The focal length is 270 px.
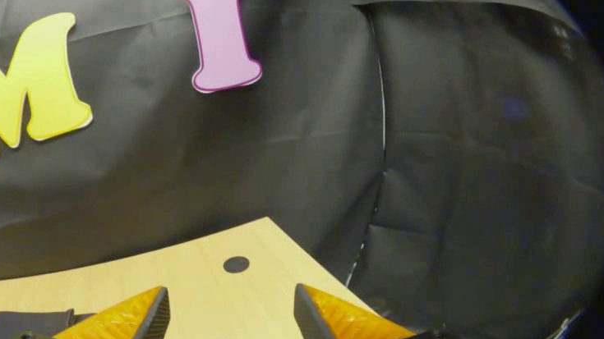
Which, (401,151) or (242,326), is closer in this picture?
(242,326)

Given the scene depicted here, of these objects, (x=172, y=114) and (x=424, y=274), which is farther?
(x=424, y=274)

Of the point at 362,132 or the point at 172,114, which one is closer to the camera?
the point at 172,114

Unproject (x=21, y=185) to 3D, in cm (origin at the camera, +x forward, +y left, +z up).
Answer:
(31.0, 56.8, -2.8)

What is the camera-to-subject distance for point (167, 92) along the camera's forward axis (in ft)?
1.486

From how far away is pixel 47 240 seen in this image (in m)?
0.368

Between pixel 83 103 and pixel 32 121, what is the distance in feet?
0.413

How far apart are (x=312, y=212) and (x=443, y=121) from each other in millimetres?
469

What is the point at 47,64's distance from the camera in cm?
29.6

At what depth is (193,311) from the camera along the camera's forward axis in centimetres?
36.3

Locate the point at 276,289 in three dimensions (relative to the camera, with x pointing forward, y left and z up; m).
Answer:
(0.428, 0.035, -0.243)

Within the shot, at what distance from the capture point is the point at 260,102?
572 millimetres

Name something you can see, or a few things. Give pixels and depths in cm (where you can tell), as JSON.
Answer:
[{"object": "jeans", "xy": [28, 324]}, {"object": "black cloth wall", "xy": [212, 152], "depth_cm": 54.7}, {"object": "tabletop", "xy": [236, 263], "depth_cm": 50.0}]

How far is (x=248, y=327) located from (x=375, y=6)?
90.6cm

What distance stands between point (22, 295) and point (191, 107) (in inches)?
26.69

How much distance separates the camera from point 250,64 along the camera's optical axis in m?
0.520

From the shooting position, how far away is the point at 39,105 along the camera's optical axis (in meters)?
0.310

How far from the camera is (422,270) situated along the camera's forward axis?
0.769 metres
